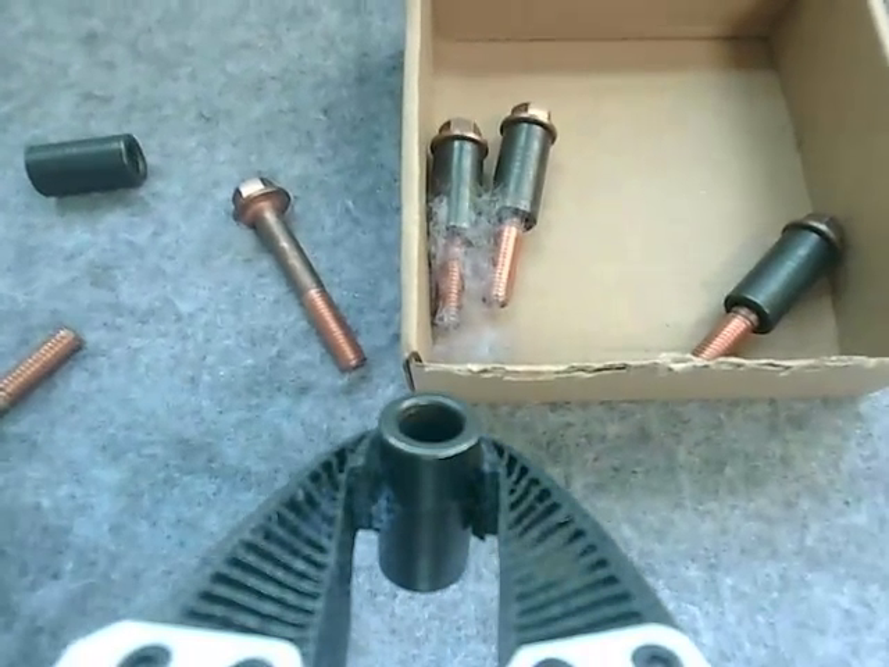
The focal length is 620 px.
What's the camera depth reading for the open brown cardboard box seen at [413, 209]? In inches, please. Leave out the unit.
6.7
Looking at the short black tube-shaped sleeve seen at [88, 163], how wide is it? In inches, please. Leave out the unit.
0.7
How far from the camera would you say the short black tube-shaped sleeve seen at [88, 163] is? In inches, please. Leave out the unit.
8.6
